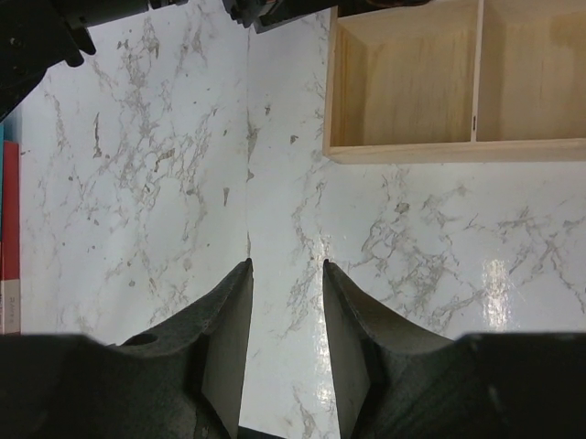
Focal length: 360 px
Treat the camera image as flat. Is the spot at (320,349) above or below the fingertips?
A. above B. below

B

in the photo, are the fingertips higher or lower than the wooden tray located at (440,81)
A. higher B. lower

B

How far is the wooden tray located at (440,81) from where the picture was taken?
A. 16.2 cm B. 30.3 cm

B

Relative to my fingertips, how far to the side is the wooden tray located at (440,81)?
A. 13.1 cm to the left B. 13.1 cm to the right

B

